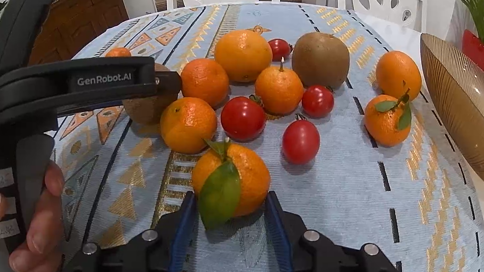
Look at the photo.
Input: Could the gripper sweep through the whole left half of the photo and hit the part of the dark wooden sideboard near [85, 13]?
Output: yes
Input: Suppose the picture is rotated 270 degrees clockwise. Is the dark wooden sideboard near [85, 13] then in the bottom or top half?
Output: bottom
